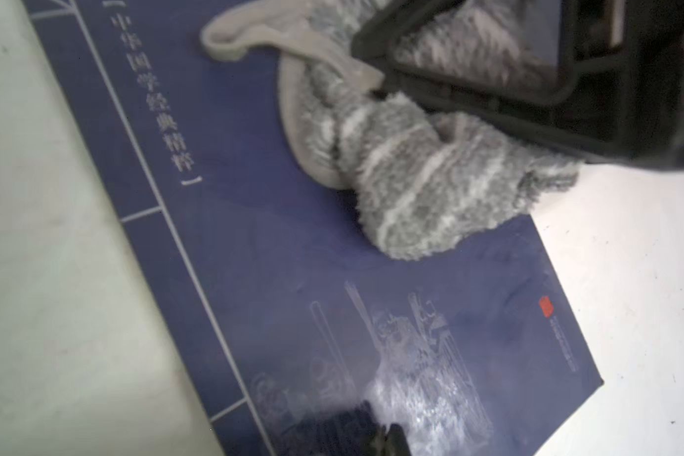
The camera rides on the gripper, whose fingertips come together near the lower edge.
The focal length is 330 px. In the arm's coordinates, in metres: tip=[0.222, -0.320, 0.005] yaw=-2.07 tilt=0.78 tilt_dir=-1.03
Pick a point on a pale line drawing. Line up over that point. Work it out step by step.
Pale line drawing: at (404, 364)
Where the gripper would land: (372, 429)
Gap right in the image ≈ 0.011 m
Gap up in the image ≈ 0.018 m
Image right, in the arm's axes = (cos(yaw), sin(yaw)) = (cos(-2.07), sin(-2.07)) = (-0.479, -0.878)
Image up, in the arm's axes = (-sin(yaw), cos(yaw)) = (0.878, -0.479)
Move = gap right · image right + gap up · image up = 0.011 · (-0.479, -0.878) + 0.018 · (0.878, -0.479) = (0.011, -0.018) m
New position = tip + move = (0.222, -0.320) + (0.011, -0.018) = (0.233, -0.338) m
Length of the move = √(0.011² + (-0.018)²) = 0.021 m
Lined up before the move (within 0.02 m)? 0.021 ≥ 0.02, so no
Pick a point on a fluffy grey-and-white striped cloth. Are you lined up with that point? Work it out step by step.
Fluffy grey-and-white striped cloth: at (420, 181)
Where the gripper would land: (372, 429)
Gap right in the image ≈ 0.002 m
Gap up in the image ≈ 0.068 m
Image right, in the arm's axes = (cos(yaw), sin(yaw)) = (cos(-2.07), sin(-2.07)) = (-0.479, -0.878)
Image up, in the arm's axes = (-sin(yaw), cos(yaw)) = (0.878, -0.479)
Move = gap right · image right + gap up · image up = 0.002 · (-0.479, -0.878) + 0.068 · (0.878, -0.479) = (0.059, -0.034) m
New position = tip + move = (0.222, -0.320) + (0.059, -0.034) = (0.281, -0.354) m
Length of the move = √(0.059² + (-0.034)²) = 0.068 m
Lined up (within 0.02 m)? 0.068 ≥ 0.02, so no
